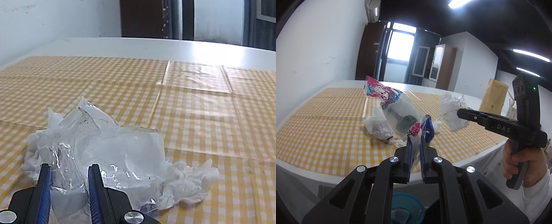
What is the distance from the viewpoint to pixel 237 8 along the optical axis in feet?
10.657

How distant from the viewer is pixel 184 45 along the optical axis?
3.485ft

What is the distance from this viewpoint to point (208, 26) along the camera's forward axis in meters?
3.490

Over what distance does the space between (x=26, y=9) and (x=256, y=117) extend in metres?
1.079

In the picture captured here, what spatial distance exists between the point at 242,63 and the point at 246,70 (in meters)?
0.068

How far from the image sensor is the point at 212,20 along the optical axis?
11.288ft

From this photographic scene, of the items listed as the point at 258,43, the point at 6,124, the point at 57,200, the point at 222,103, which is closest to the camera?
the point at 57,200

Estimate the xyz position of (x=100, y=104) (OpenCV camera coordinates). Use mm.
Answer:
(-84, -18, 554)

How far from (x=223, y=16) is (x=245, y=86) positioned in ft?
10.447

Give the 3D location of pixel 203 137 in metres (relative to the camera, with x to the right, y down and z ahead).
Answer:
(0.121, 0.045, 0.439)

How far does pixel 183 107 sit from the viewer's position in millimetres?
543

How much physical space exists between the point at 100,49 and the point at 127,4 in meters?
1.600

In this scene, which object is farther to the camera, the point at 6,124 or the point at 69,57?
the point at 69,57

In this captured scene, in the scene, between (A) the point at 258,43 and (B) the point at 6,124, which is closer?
(B) the point at 6,124

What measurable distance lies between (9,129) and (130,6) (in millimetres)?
2255

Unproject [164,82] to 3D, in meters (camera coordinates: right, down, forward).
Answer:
(0.075, -0.079, 0.670)

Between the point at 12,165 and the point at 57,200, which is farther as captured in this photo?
the point at 12,165

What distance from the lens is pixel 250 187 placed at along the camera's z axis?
324mm

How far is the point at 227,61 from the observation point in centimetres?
86.3

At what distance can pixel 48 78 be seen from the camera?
2.313 ft

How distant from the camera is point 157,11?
7.702 feet

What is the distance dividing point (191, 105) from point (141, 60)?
361mm

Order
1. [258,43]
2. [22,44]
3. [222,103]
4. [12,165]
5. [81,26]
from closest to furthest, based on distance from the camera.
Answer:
[12,165]
[222,103]
[22,44]
[81,26]
[258,43]
